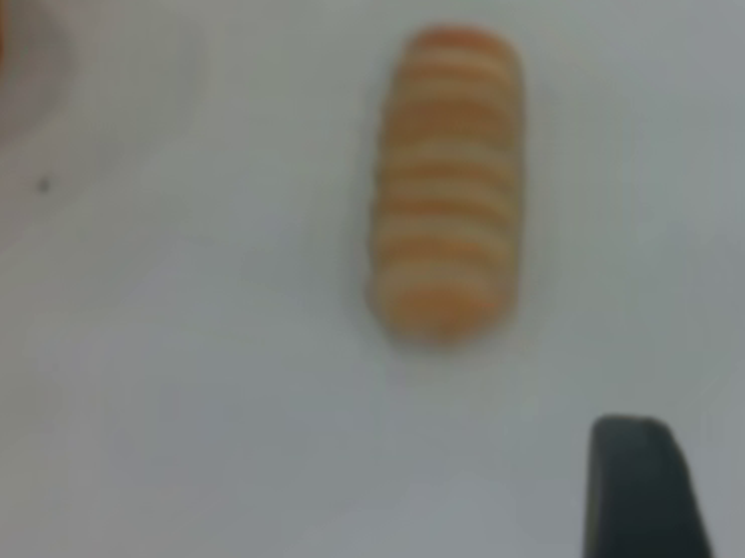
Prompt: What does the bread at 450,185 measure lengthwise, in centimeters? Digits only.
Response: 14.1

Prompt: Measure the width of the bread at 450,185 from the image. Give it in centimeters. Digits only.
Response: 6.4

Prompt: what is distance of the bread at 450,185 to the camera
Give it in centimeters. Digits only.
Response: 50.3

